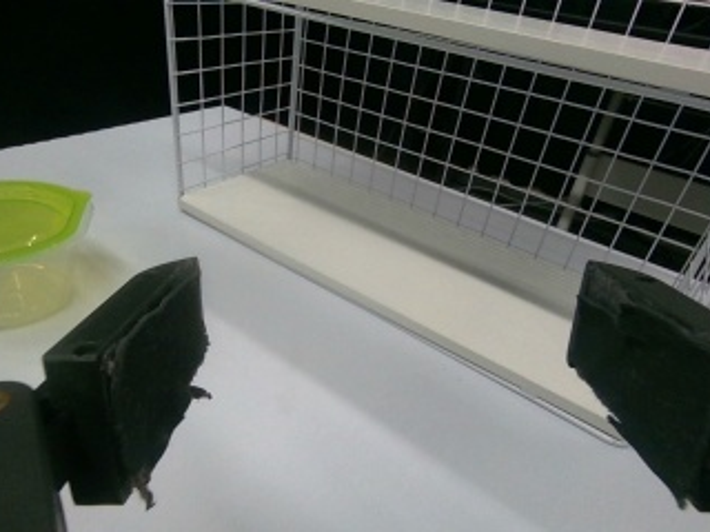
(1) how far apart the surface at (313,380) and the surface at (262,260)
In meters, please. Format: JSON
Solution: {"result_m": 0.135}
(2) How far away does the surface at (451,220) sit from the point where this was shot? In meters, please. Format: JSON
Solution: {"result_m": 0.475}
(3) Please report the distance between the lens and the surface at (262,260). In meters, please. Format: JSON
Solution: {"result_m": 0.396}
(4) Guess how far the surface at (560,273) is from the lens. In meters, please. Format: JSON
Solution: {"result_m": 0.412}
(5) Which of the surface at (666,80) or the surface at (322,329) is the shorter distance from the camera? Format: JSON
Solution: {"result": "surface at (666,80)"}
